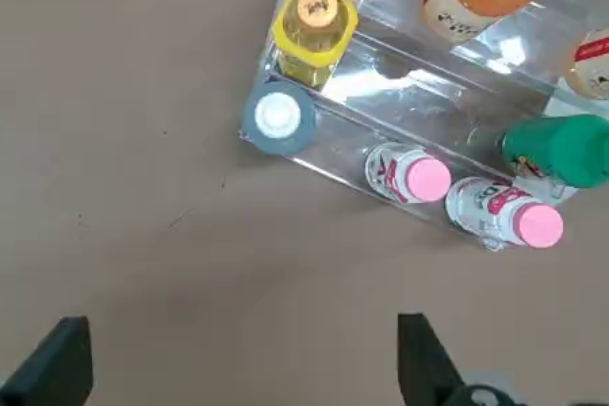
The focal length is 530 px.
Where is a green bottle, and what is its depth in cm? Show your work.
Pixel: (578, 149)
Opposite edges: (592, 115), (596, 184)
Size in pixels = sqrt((596 - 592)**2 + (184 - 115)**2) = 69 px
Physical size ~ 5.9 cm
Depth = focal length * physical size / size in pixels = 530 * 5.9 / 69 = 45.3 cm
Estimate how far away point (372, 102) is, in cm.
59.0
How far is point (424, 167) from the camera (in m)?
0.471
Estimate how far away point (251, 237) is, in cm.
67.5
